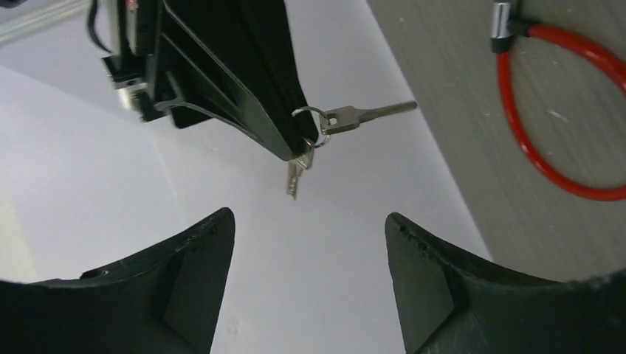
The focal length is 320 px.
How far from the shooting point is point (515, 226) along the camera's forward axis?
53.4cm

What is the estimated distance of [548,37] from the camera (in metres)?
0.32

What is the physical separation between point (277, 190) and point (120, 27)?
0.57 meters

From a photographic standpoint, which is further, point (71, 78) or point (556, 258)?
point (71, 78)

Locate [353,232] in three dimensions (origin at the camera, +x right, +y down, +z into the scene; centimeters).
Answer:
(8.9, 11.8, 70.5)

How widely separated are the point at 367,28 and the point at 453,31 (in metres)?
0.31

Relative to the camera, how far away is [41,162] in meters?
0.75

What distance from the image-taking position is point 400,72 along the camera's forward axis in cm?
72.2

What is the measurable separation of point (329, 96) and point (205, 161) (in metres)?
0.32

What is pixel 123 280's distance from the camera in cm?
6.6

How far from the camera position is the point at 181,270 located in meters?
0.09

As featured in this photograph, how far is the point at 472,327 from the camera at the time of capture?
68 millimetres

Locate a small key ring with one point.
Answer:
(310,122)

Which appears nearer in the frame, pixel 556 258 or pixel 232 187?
pixel 556 258

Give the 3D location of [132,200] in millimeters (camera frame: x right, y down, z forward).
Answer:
(-416, 50, 732)

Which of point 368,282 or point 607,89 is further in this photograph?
point 368,282

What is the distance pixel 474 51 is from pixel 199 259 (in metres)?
0.49

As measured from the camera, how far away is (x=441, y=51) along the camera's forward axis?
0.53m
